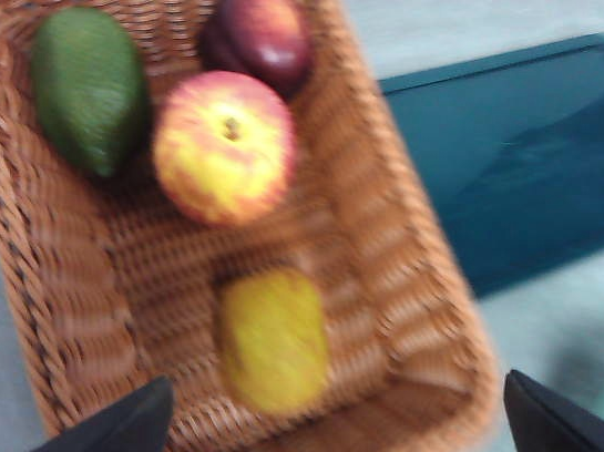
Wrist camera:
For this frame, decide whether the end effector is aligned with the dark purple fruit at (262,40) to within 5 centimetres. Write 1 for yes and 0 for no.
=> 0
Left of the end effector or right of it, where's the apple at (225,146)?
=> The apple at (225,146)? left.
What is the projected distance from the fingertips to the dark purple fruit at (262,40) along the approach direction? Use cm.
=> 17.7 centimetres from the fingertips.
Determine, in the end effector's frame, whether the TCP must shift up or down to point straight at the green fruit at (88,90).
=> The gripper should go up.
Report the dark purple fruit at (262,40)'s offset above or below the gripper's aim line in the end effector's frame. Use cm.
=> Move the gripper 8.9 centimetres up.
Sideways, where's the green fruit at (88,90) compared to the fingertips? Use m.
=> Maybe 0.120 metres left.
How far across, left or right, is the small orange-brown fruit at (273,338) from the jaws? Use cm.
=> Maybe 3.2 centimetres left.
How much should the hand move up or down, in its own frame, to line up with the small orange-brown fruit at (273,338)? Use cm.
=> You'd move 4.1 centimetres down.
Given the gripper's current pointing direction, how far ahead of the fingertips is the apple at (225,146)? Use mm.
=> Still 130 millimetres.
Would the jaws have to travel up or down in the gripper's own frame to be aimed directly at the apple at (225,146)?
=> It's up in the gripper's frame.
